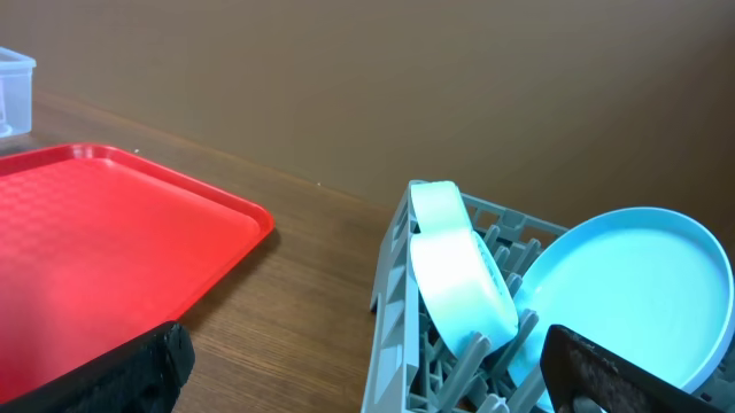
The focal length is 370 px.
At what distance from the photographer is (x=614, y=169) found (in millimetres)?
563

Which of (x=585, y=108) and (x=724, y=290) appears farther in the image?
(x=585, y=108)

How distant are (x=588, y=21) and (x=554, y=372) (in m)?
0.56

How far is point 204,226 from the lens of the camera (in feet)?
1.42

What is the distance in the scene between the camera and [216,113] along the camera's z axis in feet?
2.03

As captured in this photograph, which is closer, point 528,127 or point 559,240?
point 559,240

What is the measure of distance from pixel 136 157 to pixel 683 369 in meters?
0.60

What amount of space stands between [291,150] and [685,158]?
602 mm

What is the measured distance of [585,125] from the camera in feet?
1.79

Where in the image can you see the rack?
(396,334)

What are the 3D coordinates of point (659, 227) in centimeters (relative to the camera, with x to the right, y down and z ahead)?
(25.9, 2.0, 32.2)

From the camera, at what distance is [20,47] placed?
62.5 cm

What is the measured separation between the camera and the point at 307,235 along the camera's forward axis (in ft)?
1.59

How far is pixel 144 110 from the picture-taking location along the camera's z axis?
63.7 cm

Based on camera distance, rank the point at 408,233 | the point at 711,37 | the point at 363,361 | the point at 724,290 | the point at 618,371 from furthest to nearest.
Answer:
the point at 711,37
the point at 408,233
the point at 363,361
the point at 724,290
the point at 618,371

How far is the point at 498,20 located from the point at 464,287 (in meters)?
0.41

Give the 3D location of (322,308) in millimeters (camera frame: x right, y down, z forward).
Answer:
(-42, 103, 373)

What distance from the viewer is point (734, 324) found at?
0.23 meters
